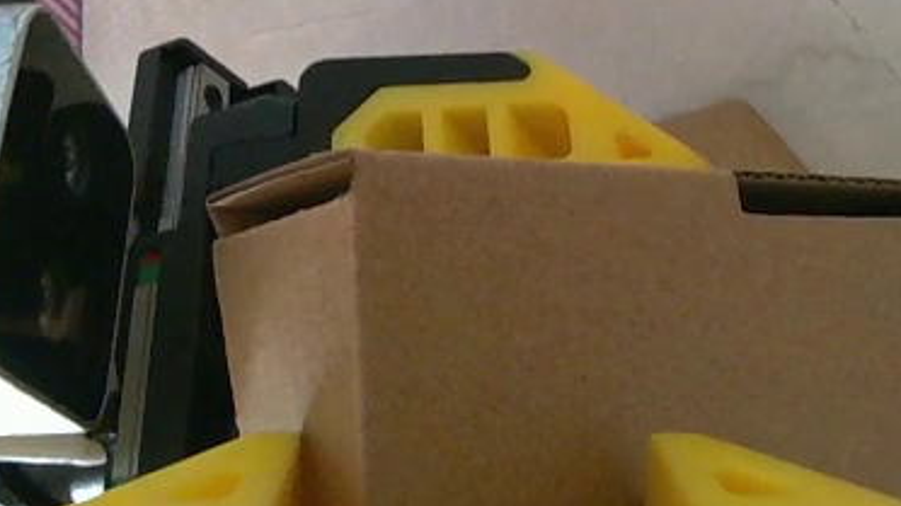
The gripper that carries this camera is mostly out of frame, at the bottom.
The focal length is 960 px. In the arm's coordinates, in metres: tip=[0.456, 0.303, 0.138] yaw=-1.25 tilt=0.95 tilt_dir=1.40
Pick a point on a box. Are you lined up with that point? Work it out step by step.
Box: pixel (480, 330)
Spot straight below the gripper: (481, 485)
Offset right in the image ~ 0.007 m
Offset up in the image ~ 0.018 m
Image right, in the arm's axes = (cos(yaw), sin(yaw)) = (cos(-1.25), sin(-1.25)) = (0.315, -0.949)
Image up, in the arm's axes = (-sin(yaw), cos(yaw)) = (0.949, 0.315)
Move = offset right * image right + offset up * image up = 0.007 * (0.315, -0.949) + 0.018 * (0.949, 0.315) = (0.019, -0.001) m
Goal = tip + move = (0.456, 0.303) + (0.019, -0.001) = (0.475, 0.302) m
Length of the move = sqrt(0.019**2 + (-0.001)**2) = 0.019 m
Lined up (within 0.02 m)? 0.019 < 0.02, so yes
